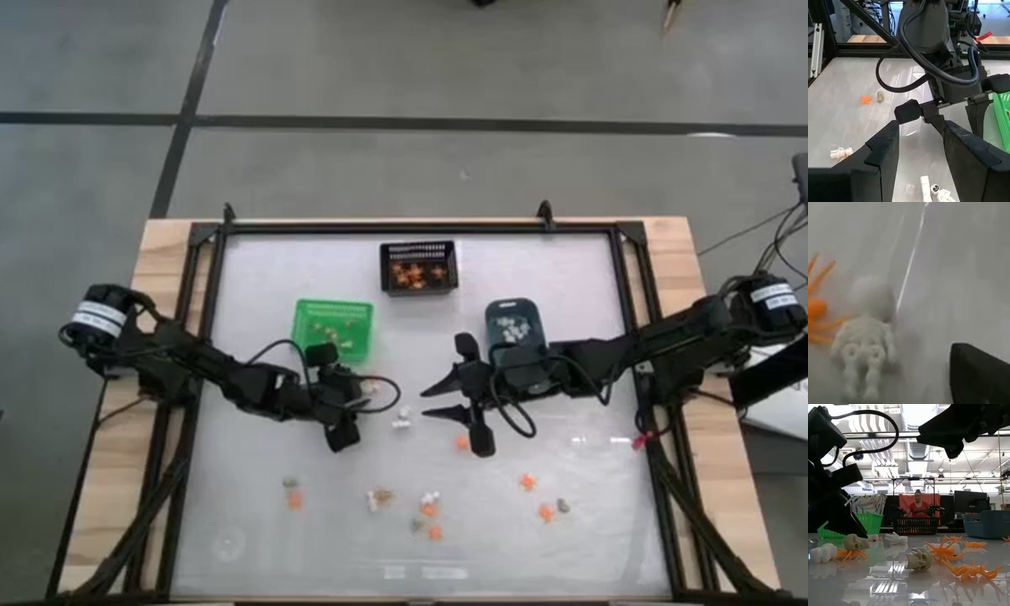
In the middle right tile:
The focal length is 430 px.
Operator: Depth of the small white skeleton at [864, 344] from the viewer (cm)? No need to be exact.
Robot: 11 centimetres
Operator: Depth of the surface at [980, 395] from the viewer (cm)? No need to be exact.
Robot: 9 centimetres
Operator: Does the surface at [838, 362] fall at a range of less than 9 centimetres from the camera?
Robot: no
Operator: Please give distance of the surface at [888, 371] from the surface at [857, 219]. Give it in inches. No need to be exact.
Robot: 2 inches
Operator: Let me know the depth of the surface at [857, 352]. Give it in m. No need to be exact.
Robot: 0.11 metres
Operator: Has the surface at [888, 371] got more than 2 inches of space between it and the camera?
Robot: yes
